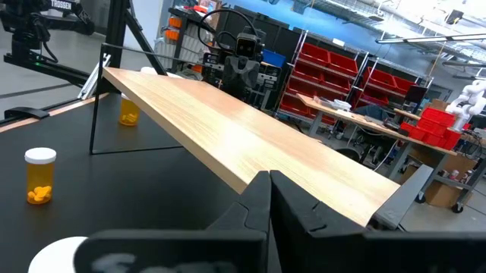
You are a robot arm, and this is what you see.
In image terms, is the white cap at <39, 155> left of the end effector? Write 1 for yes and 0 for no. 1
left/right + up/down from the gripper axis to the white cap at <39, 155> Left 23.3 centimeters; down 5.6 centimeters.
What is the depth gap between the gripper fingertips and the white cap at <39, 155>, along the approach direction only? About 14.6 centimeters.
